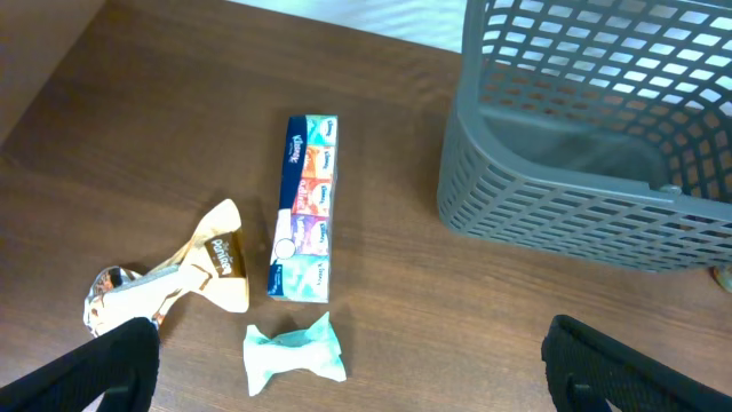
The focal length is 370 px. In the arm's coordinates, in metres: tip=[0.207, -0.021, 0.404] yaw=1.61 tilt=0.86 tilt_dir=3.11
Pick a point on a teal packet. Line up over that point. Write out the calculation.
Teal packet: pixel (303, 349)
Where the gripper would land: (339, 357)
Error right in the image ≈ -0.042 m
Error up in the image ≈ 0.009 m
Image right, in the arm's axes = (cos(yaw), sin(yaw)) = (cos(1.61), sin(1.61)) = (-0.039, 0.999)
Image up, in the arm's axes = (-sin(yaw), cos(yaw)) = (-0.999, -0.039)
Move = error right × image right + error up × image up = -0.042 × (-0.039, 0.999) + 0.009 × (-0.999, -0.039) = (-0.007, -0.042) m
Goal = tip + move = (0.207, -0.021) + (-0.007, -0.042) = (0.200, -0.063) m
Distance to move = √((-0.007)² + (-0.042)²) = 0.043 m
Lined up to begin with (within 0.02 m)? 0.043 ≥ 0.02, so no
